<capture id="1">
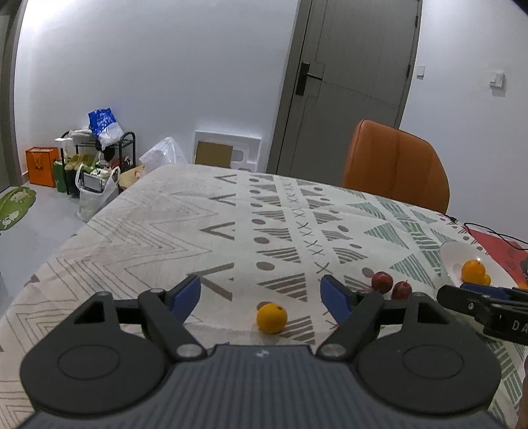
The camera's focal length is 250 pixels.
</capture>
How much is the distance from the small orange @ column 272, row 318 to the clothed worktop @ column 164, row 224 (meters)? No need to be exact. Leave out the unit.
0.18
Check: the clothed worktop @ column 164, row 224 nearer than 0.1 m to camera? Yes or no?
no
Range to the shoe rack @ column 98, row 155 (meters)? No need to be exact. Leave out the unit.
1.45
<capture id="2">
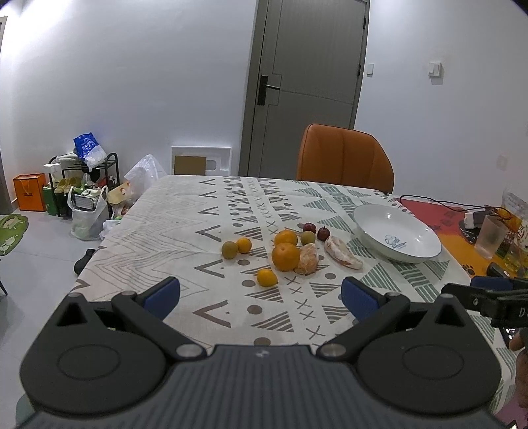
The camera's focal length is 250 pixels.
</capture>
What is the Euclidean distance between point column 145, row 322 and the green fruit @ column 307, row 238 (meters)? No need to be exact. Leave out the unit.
0.37
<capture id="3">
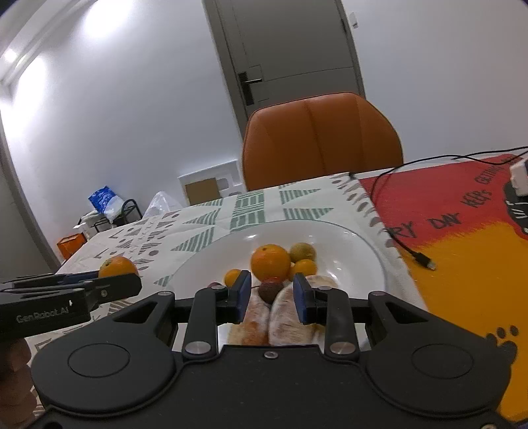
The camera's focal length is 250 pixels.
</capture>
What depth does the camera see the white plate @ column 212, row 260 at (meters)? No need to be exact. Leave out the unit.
0.27
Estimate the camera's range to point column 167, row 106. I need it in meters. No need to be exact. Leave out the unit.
1.50
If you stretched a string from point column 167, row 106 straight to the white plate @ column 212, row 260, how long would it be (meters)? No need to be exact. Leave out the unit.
1.63
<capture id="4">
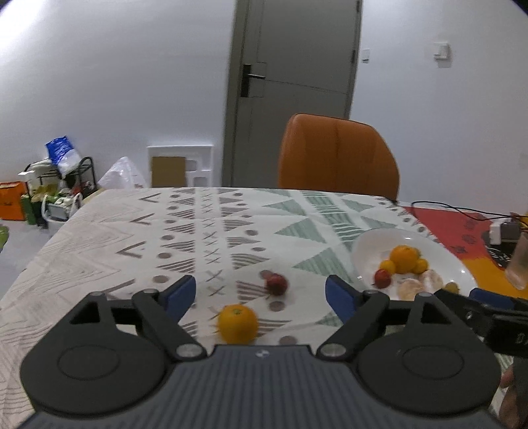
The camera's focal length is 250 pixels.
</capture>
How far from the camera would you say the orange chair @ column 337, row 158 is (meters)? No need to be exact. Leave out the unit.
0.80
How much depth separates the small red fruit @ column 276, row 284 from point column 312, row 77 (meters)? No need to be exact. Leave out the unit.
1.20
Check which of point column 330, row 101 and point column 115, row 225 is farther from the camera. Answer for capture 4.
point column 330, row 101
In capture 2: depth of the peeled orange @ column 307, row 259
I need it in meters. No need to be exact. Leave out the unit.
0.36
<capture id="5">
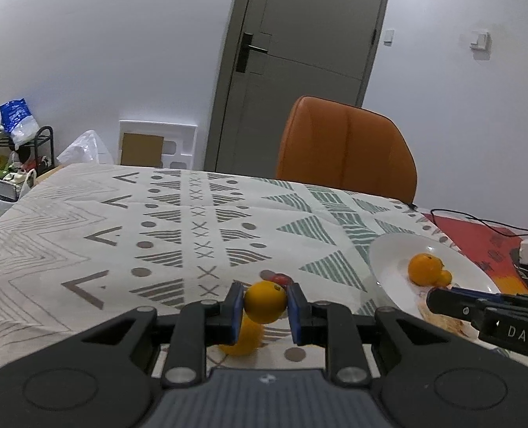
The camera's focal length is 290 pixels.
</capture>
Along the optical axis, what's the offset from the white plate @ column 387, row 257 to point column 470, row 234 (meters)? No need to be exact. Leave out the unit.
0.21
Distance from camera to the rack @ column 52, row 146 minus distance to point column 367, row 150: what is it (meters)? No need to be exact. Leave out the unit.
0.59
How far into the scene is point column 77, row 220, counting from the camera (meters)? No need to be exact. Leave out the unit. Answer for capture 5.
0.30
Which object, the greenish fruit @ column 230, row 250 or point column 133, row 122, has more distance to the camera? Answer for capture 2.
point column 133, row 122
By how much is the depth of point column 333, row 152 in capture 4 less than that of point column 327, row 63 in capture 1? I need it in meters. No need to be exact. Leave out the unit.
0.55
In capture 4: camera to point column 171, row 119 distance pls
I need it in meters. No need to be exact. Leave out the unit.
1.48
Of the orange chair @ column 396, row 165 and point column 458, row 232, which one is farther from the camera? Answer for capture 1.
orange chair @ column 396, row 165
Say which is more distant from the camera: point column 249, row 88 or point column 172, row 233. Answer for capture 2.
point column 249, row 88
